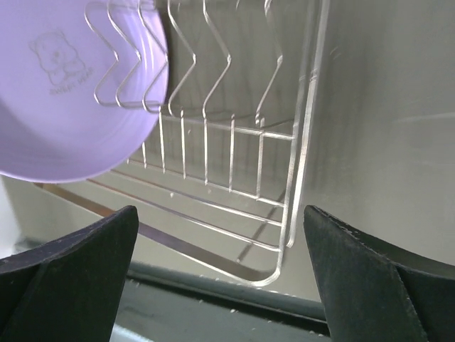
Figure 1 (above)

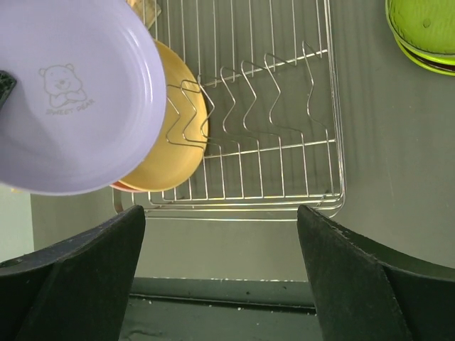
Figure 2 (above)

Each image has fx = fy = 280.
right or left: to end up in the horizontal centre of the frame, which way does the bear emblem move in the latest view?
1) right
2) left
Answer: 1) right
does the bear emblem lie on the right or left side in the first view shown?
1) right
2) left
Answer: 2) left
